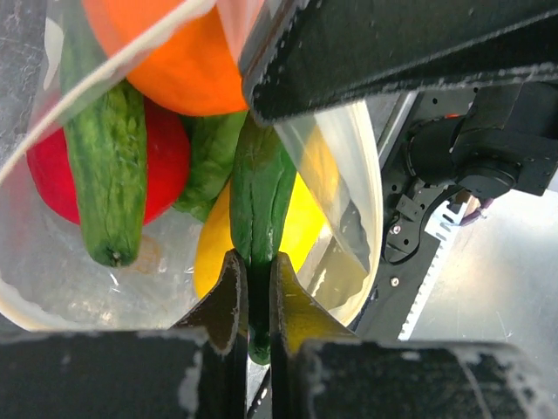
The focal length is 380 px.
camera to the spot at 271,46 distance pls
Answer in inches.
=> 2.9 in
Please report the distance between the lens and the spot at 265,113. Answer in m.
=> 0.085 m
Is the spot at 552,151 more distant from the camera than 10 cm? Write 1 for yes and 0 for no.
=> 1
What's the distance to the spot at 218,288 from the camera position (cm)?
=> 10.2 cm
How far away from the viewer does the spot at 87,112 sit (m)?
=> 0.124 m
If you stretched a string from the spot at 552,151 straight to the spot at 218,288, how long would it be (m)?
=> 0.245 m
